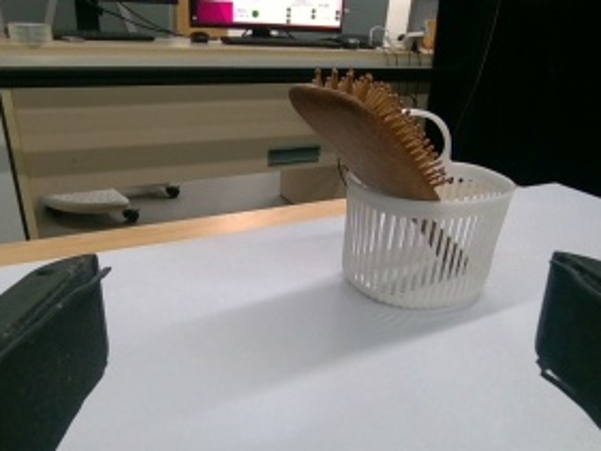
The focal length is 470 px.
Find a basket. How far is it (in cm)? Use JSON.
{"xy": [418, 246], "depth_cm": 34.1}
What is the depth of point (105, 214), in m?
1.980
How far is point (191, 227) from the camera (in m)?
0.544
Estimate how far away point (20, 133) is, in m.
1.285
